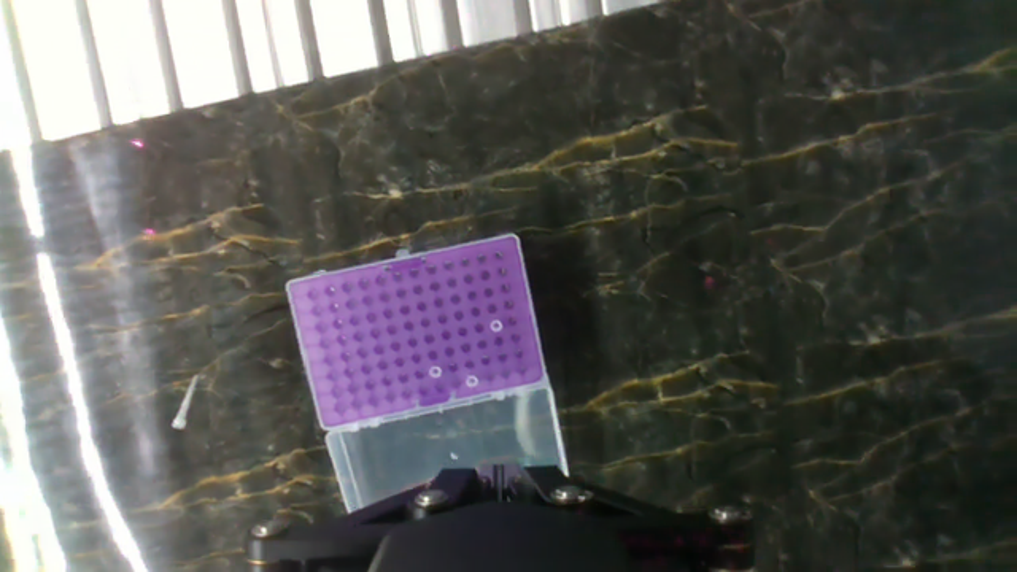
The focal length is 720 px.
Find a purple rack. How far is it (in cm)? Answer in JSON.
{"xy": [415, 323], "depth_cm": 37.6}
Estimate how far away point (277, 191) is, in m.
0.407
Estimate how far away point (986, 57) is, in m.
0.414
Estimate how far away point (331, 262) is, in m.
0.415
